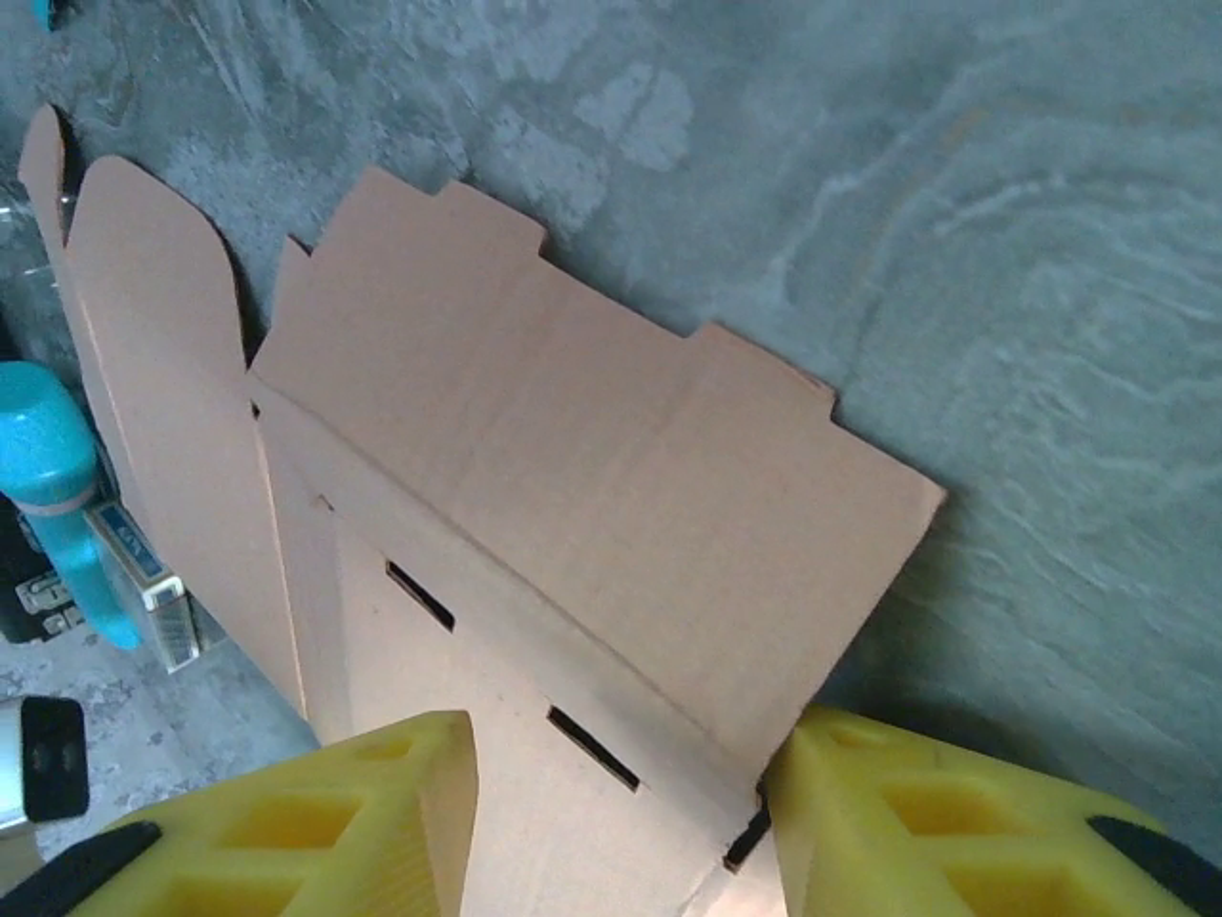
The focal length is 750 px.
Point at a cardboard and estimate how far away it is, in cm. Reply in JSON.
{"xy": [142, 266], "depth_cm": 19.9}
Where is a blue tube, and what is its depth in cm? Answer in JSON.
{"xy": [48, 457], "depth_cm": 32.9}
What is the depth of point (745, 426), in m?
0.089
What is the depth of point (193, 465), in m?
0.228
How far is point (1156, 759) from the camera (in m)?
0.080
